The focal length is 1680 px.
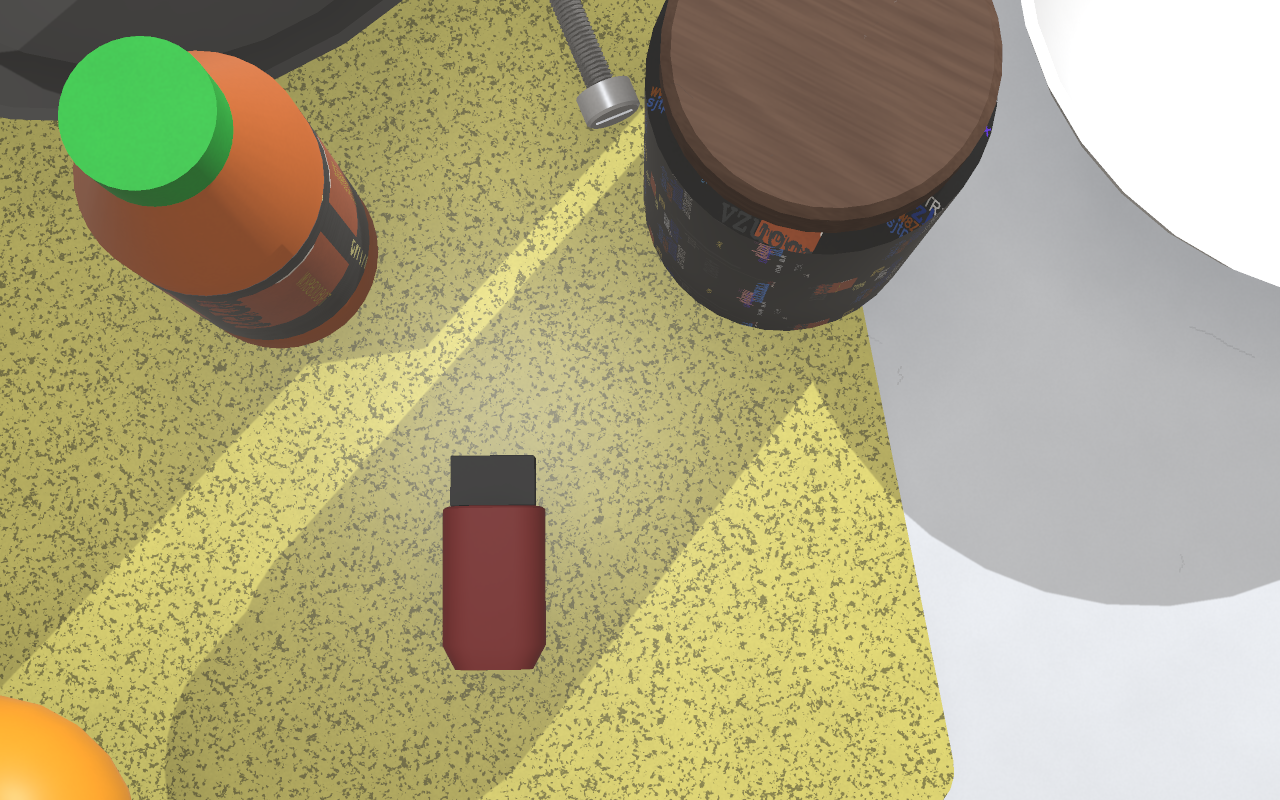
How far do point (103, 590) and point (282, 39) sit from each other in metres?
0.150

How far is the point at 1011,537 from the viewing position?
17.26 inches

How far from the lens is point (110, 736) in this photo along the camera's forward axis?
1.416 feet

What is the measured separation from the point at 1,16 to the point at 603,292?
177 mm

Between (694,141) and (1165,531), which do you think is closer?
(694,141)

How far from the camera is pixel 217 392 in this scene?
44.2cm

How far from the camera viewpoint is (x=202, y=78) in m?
0.318

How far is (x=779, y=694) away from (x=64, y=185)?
0.232 meters

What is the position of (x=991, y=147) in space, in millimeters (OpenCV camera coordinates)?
(94, -68, 451)

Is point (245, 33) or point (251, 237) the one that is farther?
point (245, 33)

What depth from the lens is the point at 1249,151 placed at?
446 millimetres

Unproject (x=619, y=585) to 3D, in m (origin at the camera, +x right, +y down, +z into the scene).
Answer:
(-0.005, 0.048, 0.436)

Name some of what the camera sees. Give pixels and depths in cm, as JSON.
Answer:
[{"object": "bolt", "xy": [601, 87], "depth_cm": 43.6}, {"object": "plug", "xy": [493, 564], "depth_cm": 42.1}]

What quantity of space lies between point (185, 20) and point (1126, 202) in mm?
256

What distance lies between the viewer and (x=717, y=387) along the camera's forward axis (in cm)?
44.2

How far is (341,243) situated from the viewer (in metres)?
0.398

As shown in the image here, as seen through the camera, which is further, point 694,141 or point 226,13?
point 226,13

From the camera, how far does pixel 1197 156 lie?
0.444m
